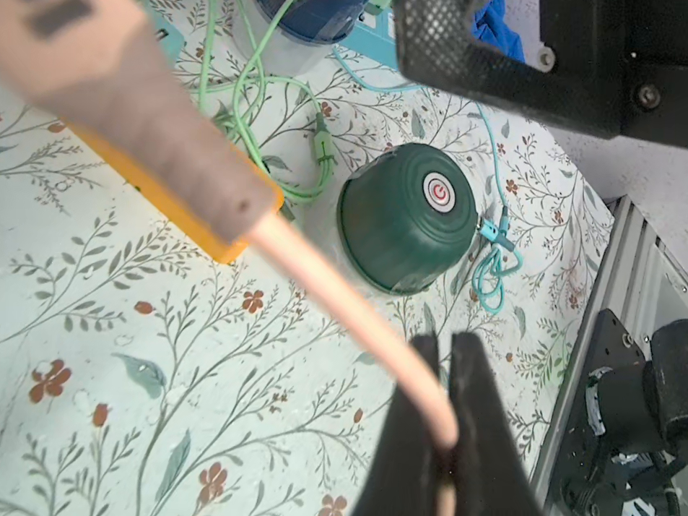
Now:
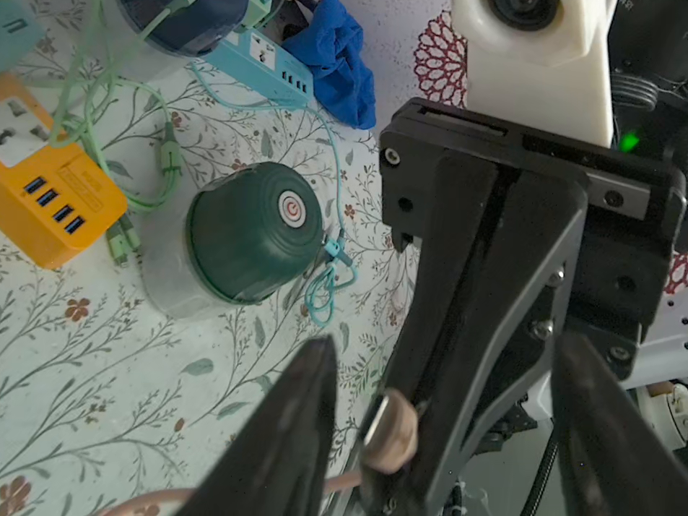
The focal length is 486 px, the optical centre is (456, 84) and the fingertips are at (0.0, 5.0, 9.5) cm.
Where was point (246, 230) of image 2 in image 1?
[393, 219]
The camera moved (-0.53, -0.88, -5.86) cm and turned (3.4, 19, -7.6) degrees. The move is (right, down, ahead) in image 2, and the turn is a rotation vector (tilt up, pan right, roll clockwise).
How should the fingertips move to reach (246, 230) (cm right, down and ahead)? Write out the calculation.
Match in image 1: (393, 219)
Lens distortion: small
With the camera's turn undone = (393, 219) rotated by (-3.4, -19, 7.6) degrees = (189, 246)
Disparity in x = 189 - 246 = -57 px
Pixels from centre = 189 - 456 = -267 px
Depth = (focal length * move right - pixels from centre * move ahead) / disparity = (486 * (-0.53) - (-267) * (-5.86)) / (-57) = (-257.58 - 1564.62) / (-57) = -1822.2 / (-57) = 32.0 cm
Right of the camera ≈ -13.8 cm
Down from the camera ≈ 9.0 cm
Offset = (right, down, depth) - fingertips = (-13.8, 9.0, 32.0) - (0.0, 5.0, 9.5) = (-13.8, 4.0, 22.5) cm
If I closed now, would that point be between the fingertips? no
